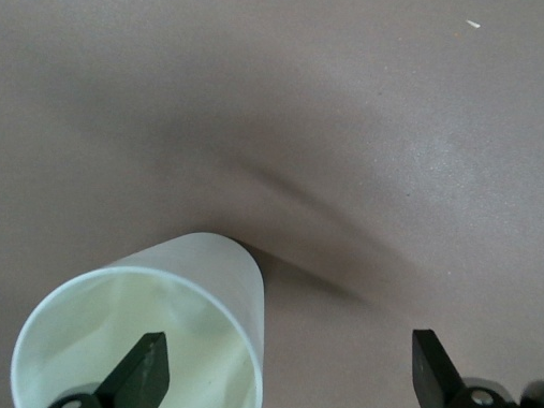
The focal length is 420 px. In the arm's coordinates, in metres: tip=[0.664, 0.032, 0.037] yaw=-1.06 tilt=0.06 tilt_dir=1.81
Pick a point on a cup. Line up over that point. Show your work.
Cup: at (60, 347)
Spot straight below the gripper: (298, 300)
Error right in the picture ≈ -0.076 m
Error up in the picture ≈ 0.007 m (measured parallel to the ground, though from here the point appears below the landing spot)
Picture right, in the arm's axes = (cos(yaw), sin(yaw)) = (cos(-1.06), sin(-1.06)) = (0.489, -0.872)
Picture up, in the arm's axes = (-sin(yaw), cos(yaw)) = (0.872, 0.489)
Move = error right × picture right + error up × picture up = -0.076 × (0.489, -0.872) + 0.007 × (0.872, 0.489) = (-0.031, 0.070) m
Goal = tip + move = (0.664, 0.032) + (-0.031, 0.070) = (0.633, 0.102) m
Length of the move = √((-0.031)² + 0.070²) = 0.077 m
Lined up before the move (within 0.02 m)? 0.077 ≥ 0.02, so no
